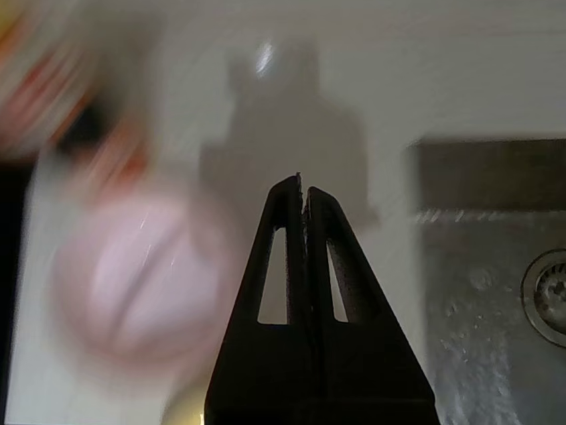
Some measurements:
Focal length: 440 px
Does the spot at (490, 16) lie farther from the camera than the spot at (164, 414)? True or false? true
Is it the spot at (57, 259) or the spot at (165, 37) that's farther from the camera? The spot at (165, 37) is more distant.
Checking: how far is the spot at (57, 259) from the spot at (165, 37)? Estimated: 21.6 cm.
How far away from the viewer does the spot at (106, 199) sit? Roughly 34.1 cm.
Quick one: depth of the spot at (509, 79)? That's 38.3 cm.
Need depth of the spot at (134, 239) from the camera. It's roughly 33.6 cm from the lens.
